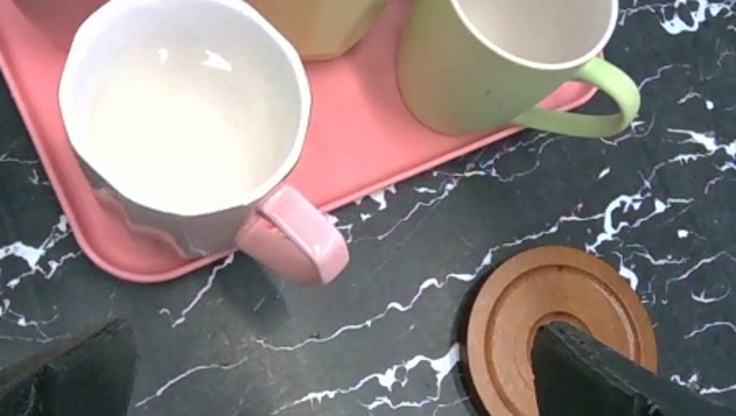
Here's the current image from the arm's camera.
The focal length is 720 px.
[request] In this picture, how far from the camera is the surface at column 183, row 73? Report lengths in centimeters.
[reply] 27.3 cm
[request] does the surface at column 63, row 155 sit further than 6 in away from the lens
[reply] yes
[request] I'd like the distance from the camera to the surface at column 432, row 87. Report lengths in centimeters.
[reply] 35.4 cm
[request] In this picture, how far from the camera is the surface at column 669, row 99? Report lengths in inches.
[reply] 17.4 in
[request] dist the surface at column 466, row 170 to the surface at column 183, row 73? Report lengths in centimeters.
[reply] 17.4 cm
